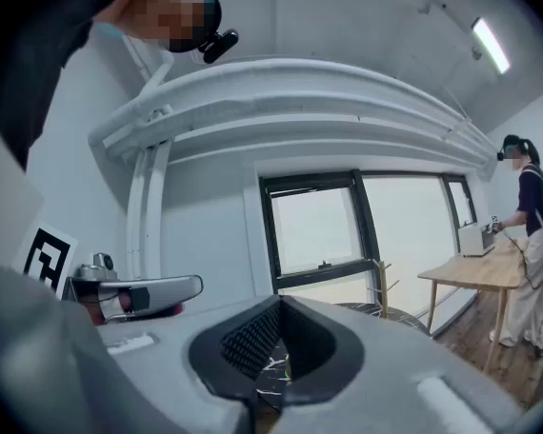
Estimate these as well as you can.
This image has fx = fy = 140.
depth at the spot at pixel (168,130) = 74.2 cm.
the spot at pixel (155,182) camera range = 77.1 cm.
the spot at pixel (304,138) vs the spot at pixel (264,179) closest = The spot at pixel (304,138).
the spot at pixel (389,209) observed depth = 122.6 cm.
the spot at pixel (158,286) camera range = 11.3 cm.
